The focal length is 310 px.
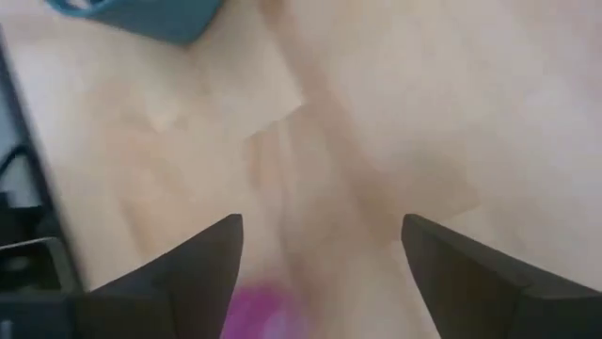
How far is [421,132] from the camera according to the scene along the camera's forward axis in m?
0.135

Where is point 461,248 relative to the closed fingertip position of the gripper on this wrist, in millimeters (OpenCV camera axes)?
(31, 1, -32)

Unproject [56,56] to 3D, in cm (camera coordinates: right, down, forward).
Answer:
(-17.9, -8.5, 22.3)

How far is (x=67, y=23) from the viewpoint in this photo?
0.219m

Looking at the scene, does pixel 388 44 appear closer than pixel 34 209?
Yes

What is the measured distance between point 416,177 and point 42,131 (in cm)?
26.7

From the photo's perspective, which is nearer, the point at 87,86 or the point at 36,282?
the point at 36,282

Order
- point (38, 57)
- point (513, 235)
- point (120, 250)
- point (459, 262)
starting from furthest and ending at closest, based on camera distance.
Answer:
point (38, 57), point (120, 250), point (513, 235), point (459, 262)

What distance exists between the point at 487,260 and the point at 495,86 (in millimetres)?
87

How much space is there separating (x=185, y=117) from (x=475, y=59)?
15.3 centimetres

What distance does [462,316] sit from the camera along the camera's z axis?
0.247 feet

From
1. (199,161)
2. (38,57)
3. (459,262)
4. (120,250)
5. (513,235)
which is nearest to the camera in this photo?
(459,262)

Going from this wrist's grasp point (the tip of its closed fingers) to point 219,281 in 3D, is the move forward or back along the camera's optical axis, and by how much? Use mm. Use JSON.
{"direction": "back", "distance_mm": 28}

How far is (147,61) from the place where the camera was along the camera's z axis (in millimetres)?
192

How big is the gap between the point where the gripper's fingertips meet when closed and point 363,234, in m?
0.042

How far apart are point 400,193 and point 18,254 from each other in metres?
0.229

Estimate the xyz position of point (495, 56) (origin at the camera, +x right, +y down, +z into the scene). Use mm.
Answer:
(81, -48, 125)

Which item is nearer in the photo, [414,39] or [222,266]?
[222,266]

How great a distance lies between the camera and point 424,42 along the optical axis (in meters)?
0.135

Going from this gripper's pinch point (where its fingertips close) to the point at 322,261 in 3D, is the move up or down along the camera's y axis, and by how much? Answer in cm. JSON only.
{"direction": "down", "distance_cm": 2.6}

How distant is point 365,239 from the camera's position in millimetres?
145

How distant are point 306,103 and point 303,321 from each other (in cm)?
11.2

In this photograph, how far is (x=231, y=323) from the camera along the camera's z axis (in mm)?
171

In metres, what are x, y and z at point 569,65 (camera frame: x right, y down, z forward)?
(0.104, -0.041, 0.116)

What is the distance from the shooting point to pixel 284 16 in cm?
15.8

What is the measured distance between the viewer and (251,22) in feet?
0.541

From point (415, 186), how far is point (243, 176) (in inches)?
3.49
